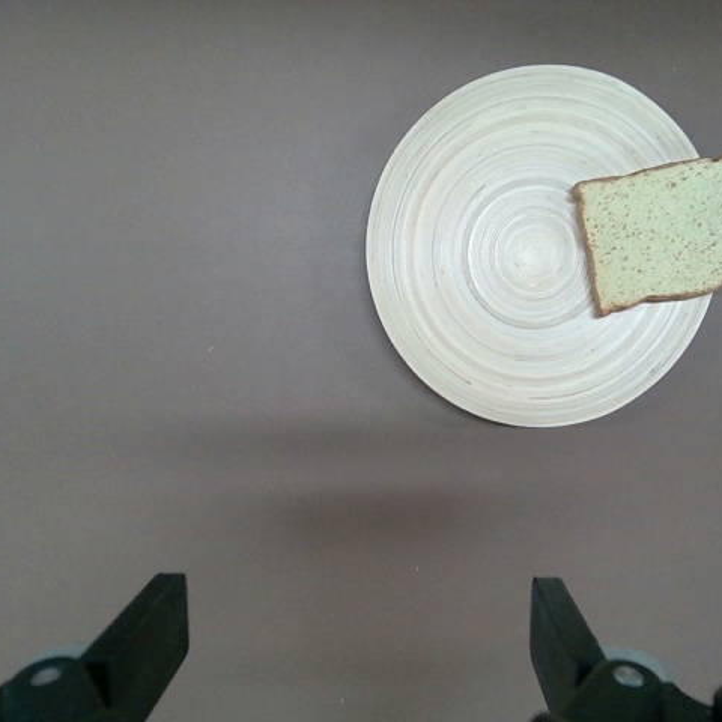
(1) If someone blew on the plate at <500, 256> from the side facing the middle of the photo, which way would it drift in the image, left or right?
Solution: right
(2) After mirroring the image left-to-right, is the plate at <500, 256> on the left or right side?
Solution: left
